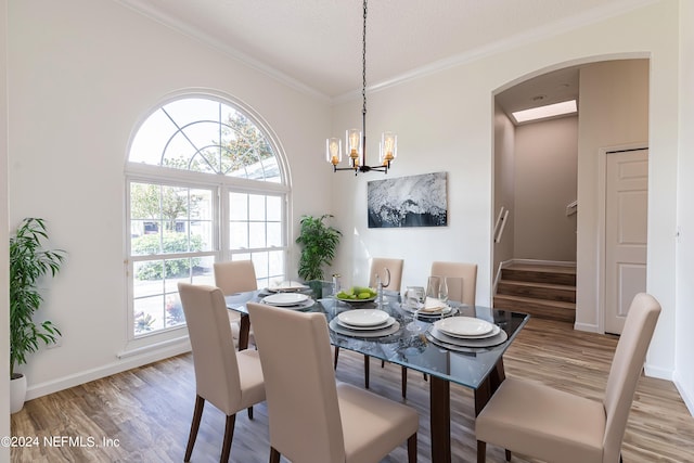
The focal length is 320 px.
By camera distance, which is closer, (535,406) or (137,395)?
(535,406)

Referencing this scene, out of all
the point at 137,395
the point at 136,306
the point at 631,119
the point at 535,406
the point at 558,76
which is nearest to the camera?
the point at 535,406

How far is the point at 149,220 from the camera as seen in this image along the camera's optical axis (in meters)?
3.03

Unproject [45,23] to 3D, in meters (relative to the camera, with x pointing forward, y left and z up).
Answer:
(2.38, 2.25, 1.55)

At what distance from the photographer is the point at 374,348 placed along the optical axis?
55.2 inches

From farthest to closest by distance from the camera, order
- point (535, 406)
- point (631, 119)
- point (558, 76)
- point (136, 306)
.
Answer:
point (558, 76), point (631, 119), point (136, 306), point (535, 406)

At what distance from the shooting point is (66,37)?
248 cm

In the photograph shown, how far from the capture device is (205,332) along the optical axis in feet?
5.24

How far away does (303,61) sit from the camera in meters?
3.78

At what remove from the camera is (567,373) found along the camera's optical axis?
271 centimetres

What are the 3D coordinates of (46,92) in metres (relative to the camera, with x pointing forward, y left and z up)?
(2.39, 2.25, 1.04)

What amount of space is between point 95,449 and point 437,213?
139 inches

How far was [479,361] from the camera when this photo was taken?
4.17 feet

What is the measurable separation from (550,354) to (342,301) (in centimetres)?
233

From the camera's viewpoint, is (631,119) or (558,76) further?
(558,76)

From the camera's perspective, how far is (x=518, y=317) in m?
1.87

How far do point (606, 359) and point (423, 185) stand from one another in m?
2.50

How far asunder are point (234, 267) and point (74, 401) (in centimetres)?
144

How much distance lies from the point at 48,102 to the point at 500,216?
5579 millimetres

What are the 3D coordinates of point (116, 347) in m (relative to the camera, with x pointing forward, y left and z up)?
(2.79, 2.01, -1.01)

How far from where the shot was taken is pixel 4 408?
3.08 ft

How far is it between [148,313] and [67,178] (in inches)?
53.3
